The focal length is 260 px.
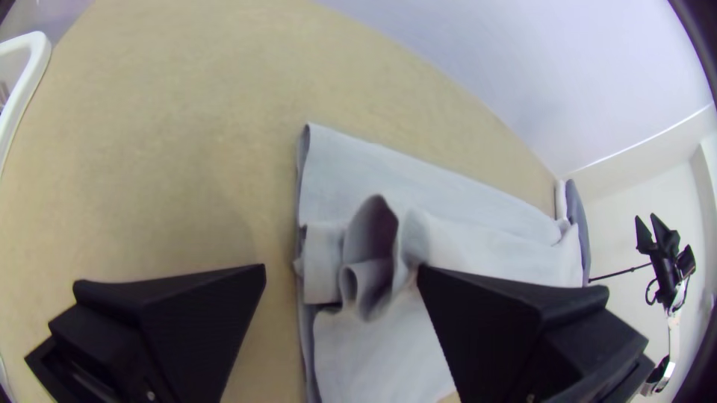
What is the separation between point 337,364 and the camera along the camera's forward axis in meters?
0.123

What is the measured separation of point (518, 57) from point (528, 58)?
26mm

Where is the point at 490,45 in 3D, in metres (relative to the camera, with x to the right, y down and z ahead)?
(0.284, -0.305, 0.356)

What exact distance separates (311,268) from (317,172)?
0.056 meters

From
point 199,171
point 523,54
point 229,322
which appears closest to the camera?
point 229,322

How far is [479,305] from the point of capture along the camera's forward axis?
0.064 m

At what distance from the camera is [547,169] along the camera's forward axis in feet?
1.907

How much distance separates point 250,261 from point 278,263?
0.60 inches

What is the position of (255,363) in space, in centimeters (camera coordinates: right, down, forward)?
(-4.3, 8.0, 10.7)

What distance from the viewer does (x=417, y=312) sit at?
0.148 m

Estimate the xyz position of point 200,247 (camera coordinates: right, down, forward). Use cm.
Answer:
(-6.8, 2.0, 11.1)

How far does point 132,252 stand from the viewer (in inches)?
3.59

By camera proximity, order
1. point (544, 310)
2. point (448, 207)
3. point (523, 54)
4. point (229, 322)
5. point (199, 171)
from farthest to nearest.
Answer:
point (523, 54), point (448, 207), point (199, 171), point (229, 322), point (544, 310)

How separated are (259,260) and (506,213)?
0.246 meters

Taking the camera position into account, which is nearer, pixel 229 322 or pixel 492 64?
pixel 229 322

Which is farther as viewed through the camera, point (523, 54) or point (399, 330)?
point (523, 54)

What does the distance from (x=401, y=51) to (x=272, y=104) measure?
0.204m

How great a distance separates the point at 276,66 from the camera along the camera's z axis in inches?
6.42

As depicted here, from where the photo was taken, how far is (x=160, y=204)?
104mm

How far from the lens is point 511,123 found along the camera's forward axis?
57.1cm

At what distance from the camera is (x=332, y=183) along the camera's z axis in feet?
0.484

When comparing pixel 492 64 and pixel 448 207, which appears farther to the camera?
pixel 492 64

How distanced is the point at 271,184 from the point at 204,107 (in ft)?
0.206
